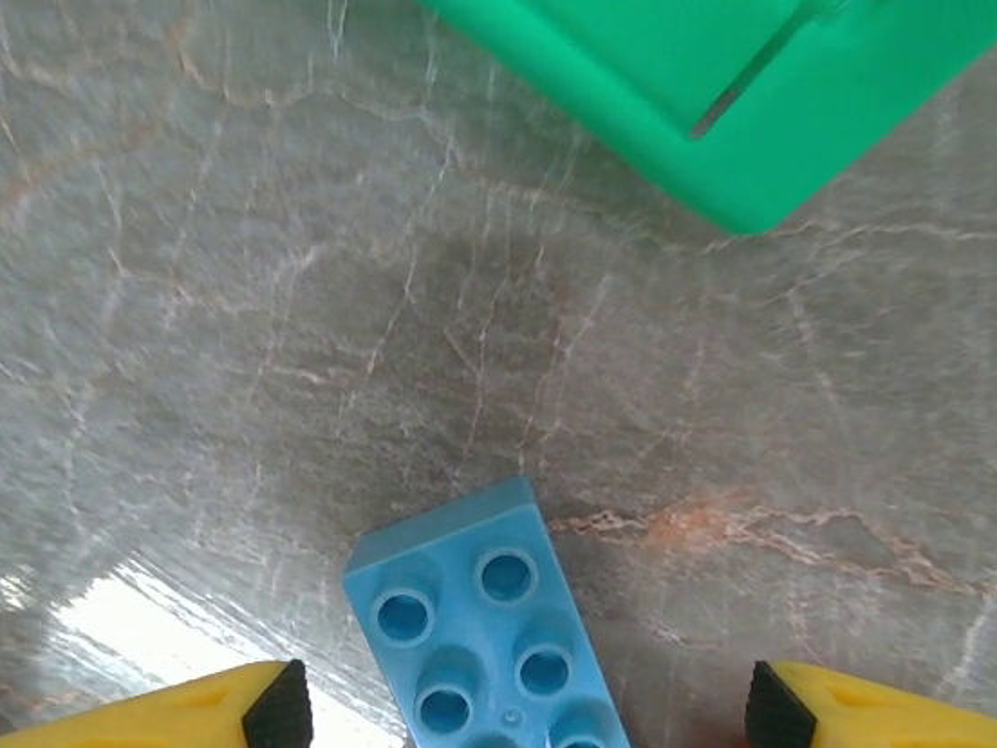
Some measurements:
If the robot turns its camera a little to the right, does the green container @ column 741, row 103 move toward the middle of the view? yes
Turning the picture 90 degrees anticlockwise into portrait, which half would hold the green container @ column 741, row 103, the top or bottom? top
